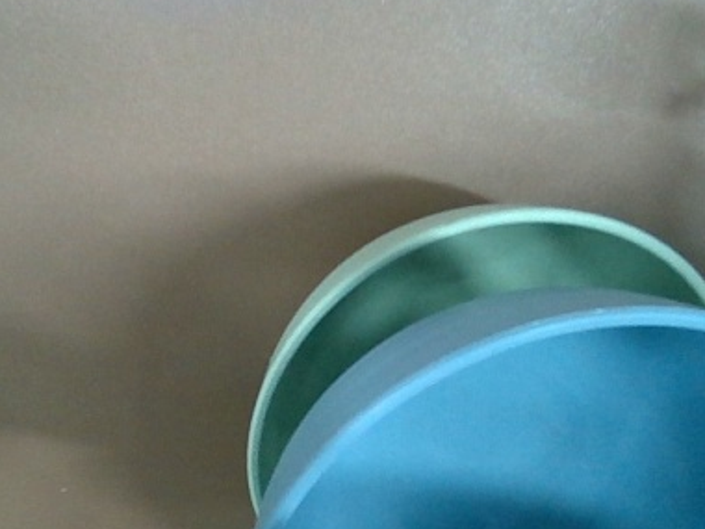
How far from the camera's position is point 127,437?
23.0cm

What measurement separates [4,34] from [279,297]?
104 millimetres

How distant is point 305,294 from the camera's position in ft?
0.73

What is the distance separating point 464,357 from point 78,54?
5.35 inches

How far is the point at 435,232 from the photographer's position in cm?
16.6

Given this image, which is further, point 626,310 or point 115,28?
point 115,28

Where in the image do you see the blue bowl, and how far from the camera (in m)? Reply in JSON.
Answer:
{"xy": [572, 528], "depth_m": 0.192}

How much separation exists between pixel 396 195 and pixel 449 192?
0.054 feet

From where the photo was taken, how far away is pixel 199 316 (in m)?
0.22

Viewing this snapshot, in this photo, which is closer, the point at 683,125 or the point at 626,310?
the point at 626,310

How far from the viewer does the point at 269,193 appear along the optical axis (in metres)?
0.21

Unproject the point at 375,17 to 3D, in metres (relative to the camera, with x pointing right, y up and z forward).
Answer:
(0.006, 0.066, 0.202)

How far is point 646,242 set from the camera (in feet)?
0.57

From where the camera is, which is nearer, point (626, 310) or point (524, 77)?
point (626, 310)

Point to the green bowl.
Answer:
[442, 305]

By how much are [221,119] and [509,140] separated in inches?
3.30

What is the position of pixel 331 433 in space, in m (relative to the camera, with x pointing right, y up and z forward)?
(-0.004, -0.030, 0.125)

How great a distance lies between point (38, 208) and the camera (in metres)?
0.20

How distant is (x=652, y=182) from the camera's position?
23.0cm
